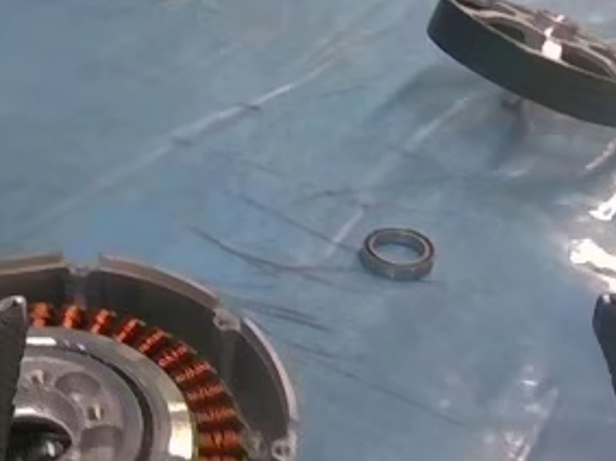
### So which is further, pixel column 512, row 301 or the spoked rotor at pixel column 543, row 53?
the spoked rotor at pixel column 543, row 53

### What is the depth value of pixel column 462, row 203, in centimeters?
27.1 centimeters

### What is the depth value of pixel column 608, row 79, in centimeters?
29.5 centimeters

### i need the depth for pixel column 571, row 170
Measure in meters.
0.294 meters

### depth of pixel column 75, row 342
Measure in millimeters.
154 millimeters

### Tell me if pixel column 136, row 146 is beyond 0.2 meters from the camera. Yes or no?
yes

